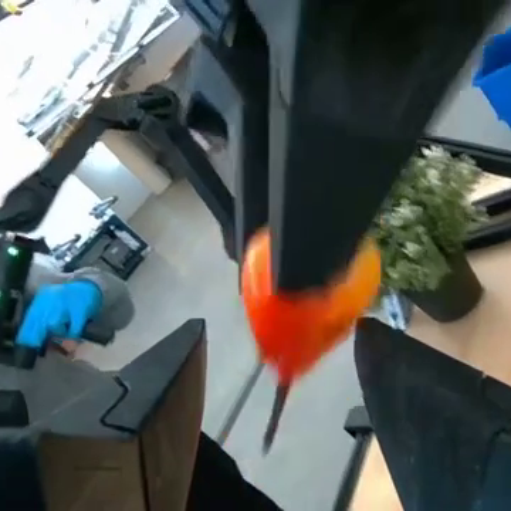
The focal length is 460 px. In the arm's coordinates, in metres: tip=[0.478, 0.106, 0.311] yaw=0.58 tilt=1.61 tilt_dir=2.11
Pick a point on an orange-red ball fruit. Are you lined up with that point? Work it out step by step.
Orange-red ball fruit: pixel (312, 312)
Going straight down, the gripper lands at: (278, 335)
Error right in the image ≈ 0.010 m
Error up in the image ≈ 0.001 m
Image right, in the arm's axes = (cos(yaw), sin(yaw)) = (cos(0.58), sin(0.58)) = (0.836, 0.548)
Image up, in the arm's axes = (-sin(yaw), cos(yaw)) = (-0.548, 0.836)
Move = error right * image right + error up * image up = 0.010 * (0.836, 0.548) + 0.001 * (-0.548, 0.836) = (0.008, 0.006) m
Goal = tip + move = (0.478, 0.106) + (0.008, 0.006) = (0.486, 0.112) m
Distance to move = sqrt(0.008^2 + 0.006^2) = 0.010 m
Lined up (within 0.02 m)? 0.010 < 0.02, so yes
